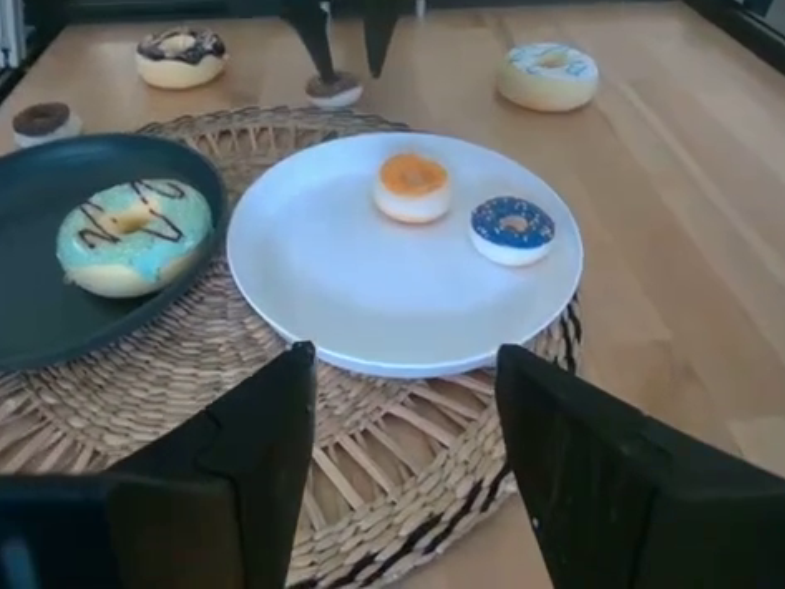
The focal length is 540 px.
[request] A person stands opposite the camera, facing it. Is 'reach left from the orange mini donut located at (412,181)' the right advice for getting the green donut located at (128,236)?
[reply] no
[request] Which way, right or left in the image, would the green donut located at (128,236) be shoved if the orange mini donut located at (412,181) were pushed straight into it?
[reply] left
